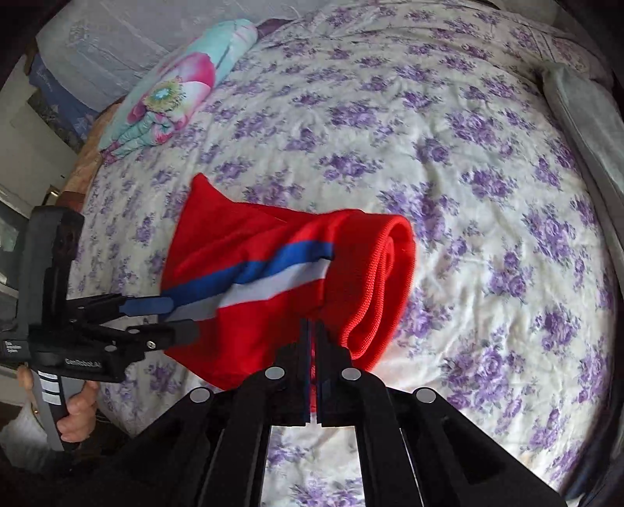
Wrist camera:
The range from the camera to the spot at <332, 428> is 16.1 centimetres.
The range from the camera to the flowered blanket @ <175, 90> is 31.7 centimetres.
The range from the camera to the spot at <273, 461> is 15.8 centimetres.
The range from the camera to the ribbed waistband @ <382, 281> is 12.7 centimetres.
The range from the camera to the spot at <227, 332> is 16.2 centimetres.
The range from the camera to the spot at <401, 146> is 23.2 centimetres.
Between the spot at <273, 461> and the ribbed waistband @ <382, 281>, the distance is 18.2 centimetres.
